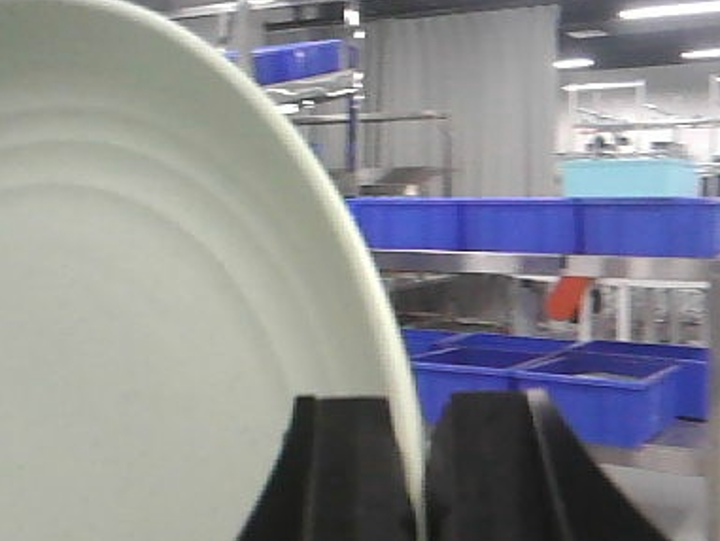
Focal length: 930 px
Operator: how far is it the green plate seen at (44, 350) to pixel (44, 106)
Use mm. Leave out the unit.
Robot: 50
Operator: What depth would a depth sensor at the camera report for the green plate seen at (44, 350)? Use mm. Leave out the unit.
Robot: 195
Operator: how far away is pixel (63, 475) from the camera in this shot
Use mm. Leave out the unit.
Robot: 189
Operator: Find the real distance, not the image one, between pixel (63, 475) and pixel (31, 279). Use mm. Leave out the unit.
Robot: 40
